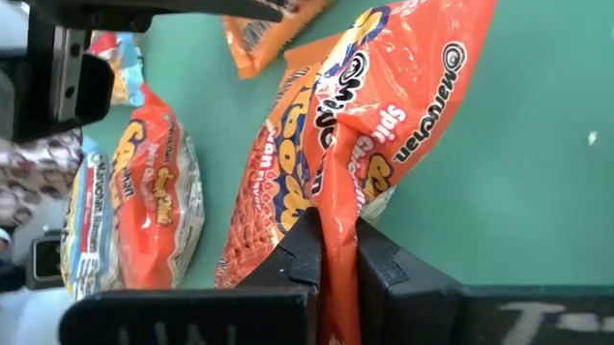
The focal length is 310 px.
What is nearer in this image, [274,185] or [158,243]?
[274,185]

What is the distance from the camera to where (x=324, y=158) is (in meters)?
0.091

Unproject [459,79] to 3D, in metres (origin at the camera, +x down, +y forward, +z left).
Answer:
(-0.027, 0.093, -0.045)

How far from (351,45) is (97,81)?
139mm

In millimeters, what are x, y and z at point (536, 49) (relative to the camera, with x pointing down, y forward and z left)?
(-49, 124, -91)

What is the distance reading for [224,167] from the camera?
0.762 feet

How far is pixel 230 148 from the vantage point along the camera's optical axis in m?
0.232

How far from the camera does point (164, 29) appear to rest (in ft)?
1.079

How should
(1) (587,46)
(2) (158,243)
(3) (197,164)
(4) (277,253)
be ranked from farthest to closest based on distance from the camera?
(3) (197,164) > (2) (158,243) > (1) (587,46) > (4) (277,253)

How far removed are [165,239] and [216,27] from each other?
180 millimetres

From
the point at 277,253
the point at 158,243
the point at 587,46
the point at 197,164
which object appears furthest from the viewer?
the point at 197,164

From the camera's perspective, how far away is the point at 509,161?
124 mm

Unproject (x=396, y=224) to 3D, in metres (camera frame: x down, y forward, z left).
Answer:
(0.024, 0.147, -0.042)

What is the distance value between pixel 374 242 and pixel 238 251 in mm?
68

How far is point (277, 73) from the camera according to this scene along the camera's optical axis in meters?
0.212

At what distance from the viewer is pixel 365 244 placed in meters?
0.078

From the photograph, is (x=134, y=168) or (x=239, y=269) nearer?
(x=239, y=269)

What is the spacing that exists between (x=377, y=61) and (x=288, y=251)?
0.059m

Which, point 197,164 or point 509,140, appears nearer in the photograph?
point 509,140

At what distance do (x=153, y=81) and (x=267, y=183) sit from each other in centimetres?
26.7

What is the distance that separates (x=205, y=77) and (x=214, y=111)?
0.037m

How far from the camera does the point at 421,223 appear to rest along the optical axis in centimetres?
14.1

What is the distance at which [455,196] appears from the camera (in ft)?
0.439
